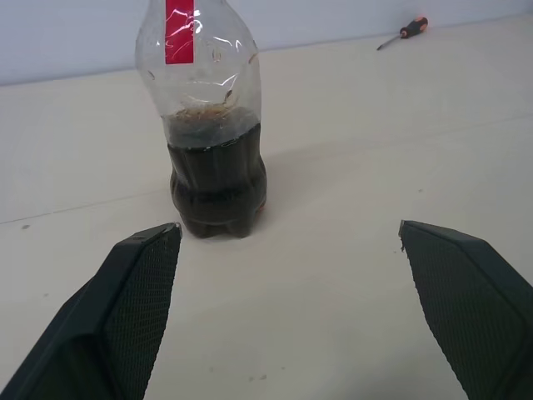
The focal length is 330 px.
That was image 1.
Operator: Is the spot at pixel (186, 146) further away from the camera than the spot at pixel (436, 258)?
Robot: Yes.
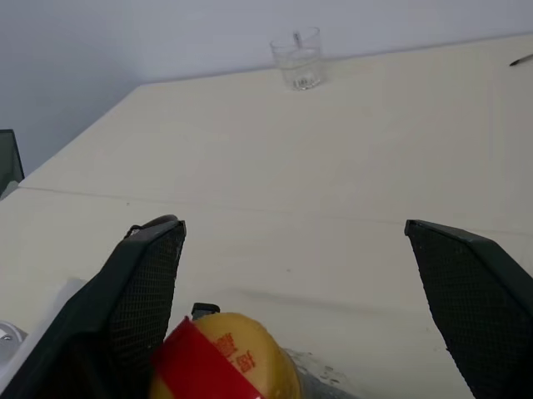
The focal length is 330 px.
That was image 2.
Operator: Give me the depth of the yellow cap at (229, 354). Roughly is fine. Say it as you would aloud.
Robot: Seventy-five millimetres.
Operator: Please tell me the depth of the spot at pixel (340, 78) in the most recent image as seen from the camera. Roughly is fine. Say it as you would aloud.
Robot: Five hundred forty-nine millimetres.
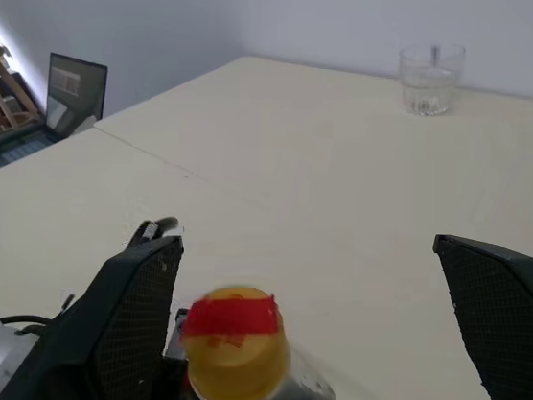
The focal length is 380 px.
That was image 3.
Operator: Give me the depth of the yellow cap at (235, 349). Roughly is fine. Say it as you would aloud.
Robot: Ninety-eight millimetres.
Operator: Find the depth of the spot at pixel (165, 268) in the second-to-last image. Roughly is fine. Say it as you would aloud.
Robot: Eighty-one millimetres.
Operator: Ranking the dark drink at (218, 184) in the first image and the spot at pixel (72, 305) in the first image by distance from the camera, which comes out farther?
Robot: The dark drink at (218, 184) in the first image.
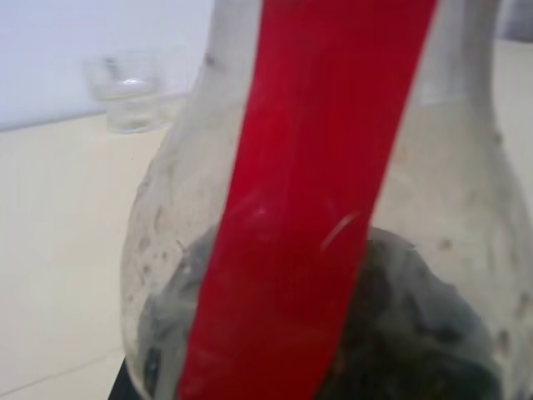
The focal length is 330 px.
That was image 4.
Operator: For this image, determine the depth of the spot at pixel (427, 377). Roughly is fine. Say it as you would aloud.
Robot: One hundred sixteen millimetres.
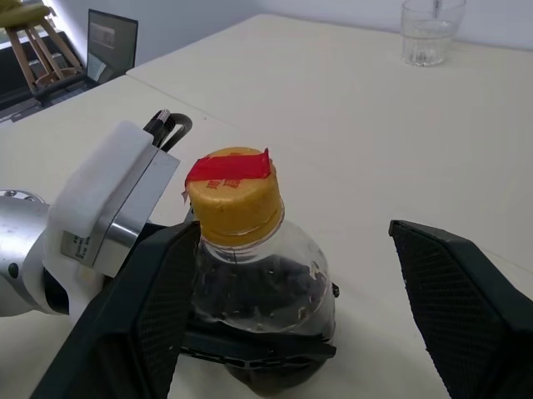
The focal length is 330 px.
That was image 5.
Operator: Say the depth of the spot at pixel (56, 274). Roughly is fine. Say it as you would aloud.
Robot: One hundred thirty-three millimetres.
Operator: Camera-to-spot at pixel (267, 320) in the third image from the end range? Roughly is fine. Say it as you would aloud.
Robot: One hundred one millimetres.
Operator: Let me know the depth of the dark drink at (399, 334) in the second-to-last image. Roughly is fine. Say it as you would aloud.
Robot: One hundred twenty-seven millimetres.
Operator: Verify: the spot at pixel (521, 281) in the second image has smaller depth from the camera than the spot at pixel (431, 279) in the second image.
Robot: Yes.
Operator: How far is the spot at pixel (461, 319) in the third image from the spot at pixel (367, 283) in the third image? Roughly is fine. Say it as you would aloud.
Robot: Two hundred thirty-one millimetres.
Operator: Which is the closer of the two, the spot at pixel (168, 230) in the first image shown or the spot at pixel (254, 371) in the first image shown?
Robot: The spot at pixel (168, 230) in the first image shown.
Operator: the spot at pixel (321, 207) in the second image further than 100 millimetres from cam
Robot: Yes.
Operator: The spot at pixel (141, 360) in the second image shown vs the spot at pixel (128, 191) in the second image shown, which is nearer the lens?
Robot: The spot at pixel (141, 360) in the second image shown.
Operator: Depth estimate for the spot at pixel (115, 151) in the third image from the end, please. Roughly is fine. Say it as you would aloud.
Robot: Five hundred ninety-three millimetres.
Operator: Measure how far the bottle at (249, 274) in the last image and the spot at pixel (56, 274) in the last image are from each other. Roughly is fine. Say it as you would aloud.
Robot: Eighty millimetres.
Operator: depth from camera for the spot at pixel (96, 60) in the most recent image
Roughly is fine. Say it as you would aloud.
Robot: Nine hundred sixty-nine millimetres.
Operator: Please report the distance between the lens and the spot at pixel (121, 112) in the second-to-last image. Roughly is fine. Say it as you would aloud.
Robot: Three hundred ninety-three millimetres.
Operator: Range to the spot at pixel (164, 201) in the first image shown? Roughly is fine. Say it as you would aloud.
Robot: Two hundred forty-three millimetres.
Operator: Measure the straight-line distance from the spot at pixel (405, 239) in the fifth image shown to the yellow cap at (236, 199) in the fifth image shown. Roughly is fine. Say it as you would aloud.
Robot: Fifty-one millimetres.
